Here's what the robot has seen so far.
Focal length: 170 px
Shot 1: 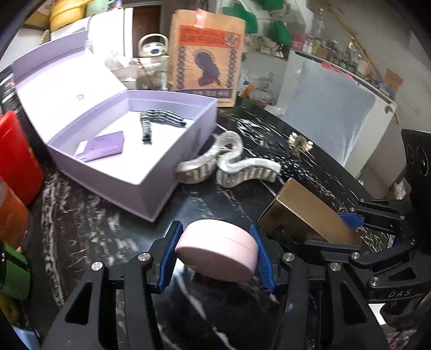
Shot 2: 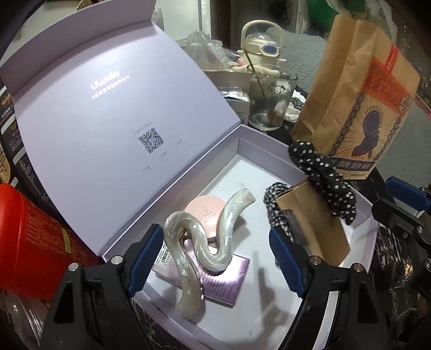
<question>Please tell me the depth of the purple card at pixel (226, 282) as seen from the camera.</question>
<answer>13.7 centimeters.</answer>
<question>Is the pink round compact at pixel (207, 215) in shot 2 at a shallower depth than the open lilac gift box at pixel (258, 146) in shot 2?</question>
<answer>Yes.</answer>
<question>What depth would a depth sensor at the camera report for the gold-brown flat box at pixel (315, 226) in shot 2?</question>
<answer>12.8 centimeters.</answer>
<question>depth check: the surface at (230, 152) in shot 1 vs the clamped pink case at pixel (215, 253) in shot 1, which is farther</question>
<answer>The surface at (230, 152) in shot 1.</answer>
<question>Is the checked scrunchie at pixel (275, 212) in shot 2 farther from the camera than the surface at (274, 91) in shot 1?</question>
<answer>No.</answer>
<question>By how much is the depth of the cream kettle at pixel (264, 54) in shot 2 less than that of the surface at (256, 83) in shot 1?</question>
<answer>159.6 centimeters.</answer>
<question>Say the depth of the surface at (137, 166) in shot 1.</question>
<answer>21.7 centimeters.</answer>
